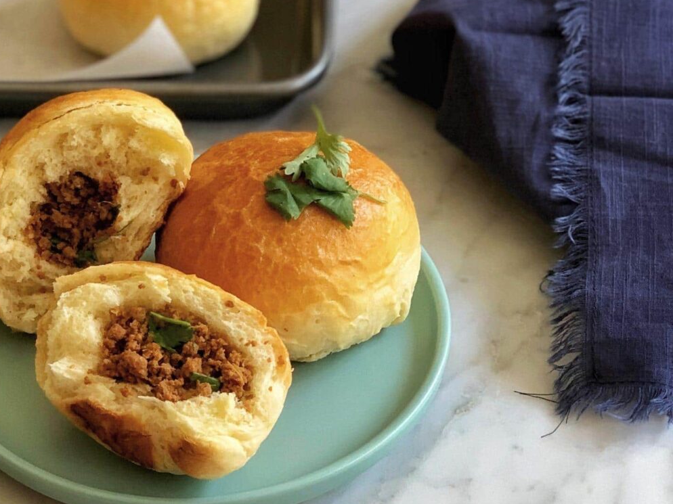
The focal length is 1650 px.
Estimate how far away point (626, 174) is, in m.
0.639
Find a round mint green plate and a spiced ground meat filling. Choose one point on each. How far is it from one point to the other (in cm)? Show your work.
Round mint green plate: pixel (276, 473), depth ≈ 53.1 cm
Spiced ground meat filling: pixel (171, 364), depth ≈ 52.7 cm
Difference across the image ≈ 4.9 cm
Depth difference = 53.1 - 52.7 = 0.4 cm
Total distance = √(difference across the image² + depth difference²) = √(4.9² + 0.4²) = 4.9 cm
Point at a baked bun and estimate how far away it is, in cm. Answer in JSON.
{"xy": [302, 250], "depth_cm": 55.8}
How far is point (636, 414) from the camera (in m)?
0.568
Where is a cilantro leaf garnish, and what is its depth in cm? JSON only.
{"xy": [317, 179], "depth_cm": 56.7}
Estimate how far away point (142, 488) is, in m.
0.526
